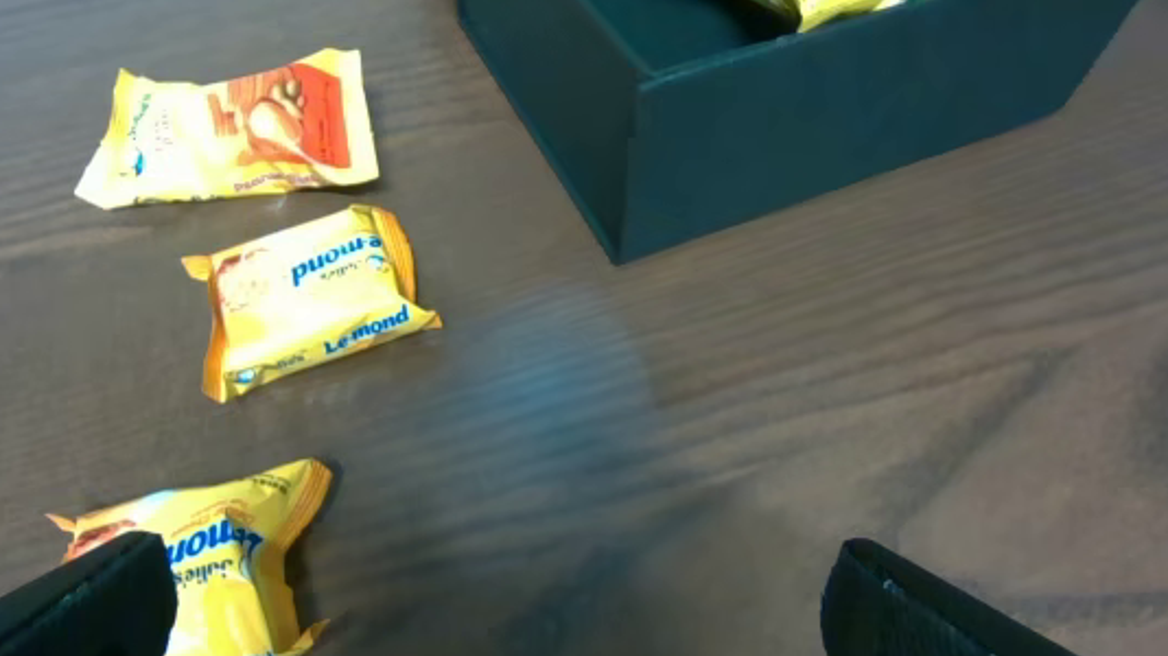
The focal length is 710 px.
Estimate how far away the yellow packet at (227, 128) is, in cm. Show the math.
Actual size ≈ 11.3 cm
Edge pixels: (100, 142), (368, 114)
Apparent size = sqrt((368 - 100)^2 + (142 - 114)^2) = 269 px
Distance from the camera = focal length * actual size / apparent size = 710 * 11.3 / 269 = 29.8 cm
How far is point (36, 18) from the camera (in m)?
0.404
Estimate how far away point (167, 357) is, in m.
0.254
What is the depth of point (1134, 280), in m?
0.241
